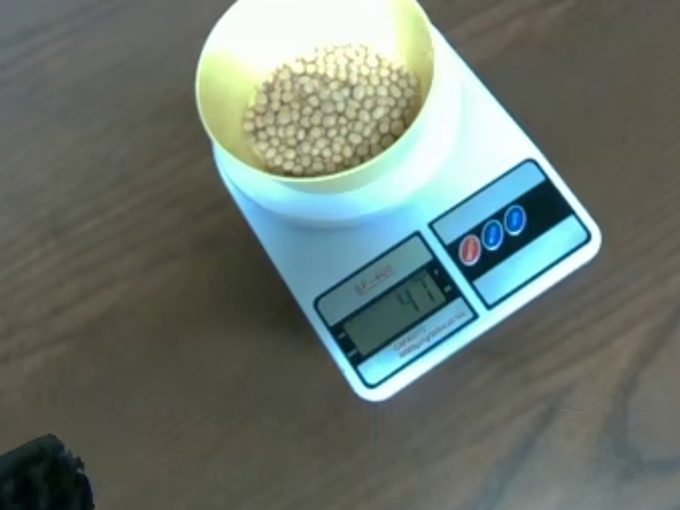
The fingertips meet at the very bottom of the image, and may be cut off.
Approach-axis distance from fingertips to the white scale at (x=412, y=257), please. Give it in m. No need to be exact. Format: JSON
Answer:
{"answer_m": 0.24}
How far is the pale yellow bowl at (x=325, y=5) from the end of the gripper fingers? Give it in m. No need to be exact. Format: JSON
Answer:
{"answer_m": 0.30}
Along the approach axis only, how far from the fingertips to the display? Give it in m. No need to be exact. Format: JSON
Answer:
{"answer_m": 0.22}
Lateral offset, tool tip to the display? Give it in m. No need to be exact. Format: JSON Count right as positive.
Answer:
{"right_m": 0.01}
